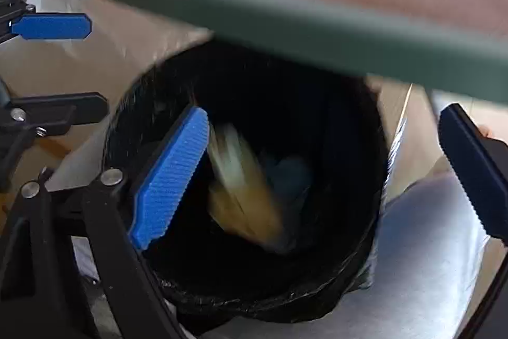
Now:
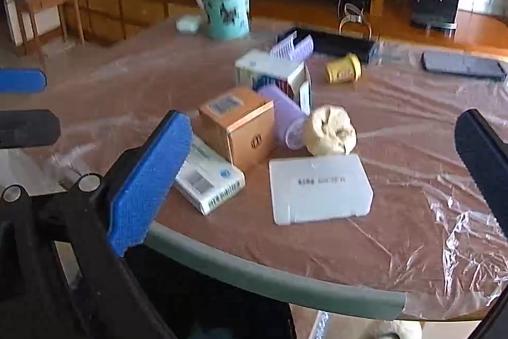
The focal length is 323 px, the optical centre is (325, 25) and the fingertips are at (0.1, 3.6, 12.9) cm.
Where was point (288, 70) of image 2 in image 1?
out of view
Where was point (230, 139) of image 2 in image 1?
out of view
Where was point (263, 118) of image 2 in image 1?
out of view
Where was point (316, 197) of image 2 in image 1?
out of view
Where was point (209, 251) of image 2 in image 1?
[286, 2]
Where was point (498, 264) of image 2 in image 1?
out of view
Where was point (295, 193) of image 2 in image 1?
out of view
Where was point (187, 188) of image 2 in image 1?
out of view
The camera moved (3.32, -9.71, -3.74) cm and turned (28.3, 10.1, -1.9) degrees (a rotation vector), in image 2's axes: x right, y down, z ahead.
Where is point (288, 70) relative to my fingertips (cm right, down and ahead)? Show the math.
Match in image 1: out of view, so can't triangulate
Estimated depth ≈ 37.2 cm
Right of the camera = (x − centre x) × depth / focal length = (288 − 325) × 37.2 / 323 = -4.3 cm
Down from the camera = (y − centre y) × depth / focal length = (70 − 25) × 37.2 / 323 = 5.2 cm
Offset = (right, down, depth) − fingertips = (-4.3, 5.2, 37.2) − (0.1, 3.6, 12.9) = (-4.4, 1.6, 24.3) cm
Would the fingertips close on that exact spot? no
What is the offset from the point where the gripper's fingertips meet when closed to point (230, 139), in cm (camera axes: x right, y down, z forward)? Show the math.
Match in image 1: out of view, so can't triangulate
Estimated depth ≈ 24.9 cm
Right of the camera ≈ -7.9 cm
Down from the camera ≈ 9.4 cm
Offset = (right, down, depth) − fingertips = (-7.9, 9.4, 24.9) − (0.1, 3.6, 12.9) = (-8.0, 5.8, 12.0) cm
Would the fingertips close on that exact spot? no
